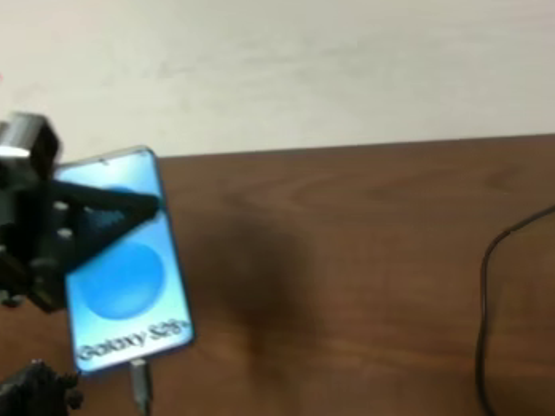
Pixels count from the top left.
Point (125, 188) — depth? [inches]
15 in.
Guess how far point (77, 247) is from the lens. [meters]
0.34 m.
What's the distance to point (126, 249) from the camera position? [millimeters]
355 mm.
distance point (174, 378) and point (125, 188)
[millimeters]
228 mm.
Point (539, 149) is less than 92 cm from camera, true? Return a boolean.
True
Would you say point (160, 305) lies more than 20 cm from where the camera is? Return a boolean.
True
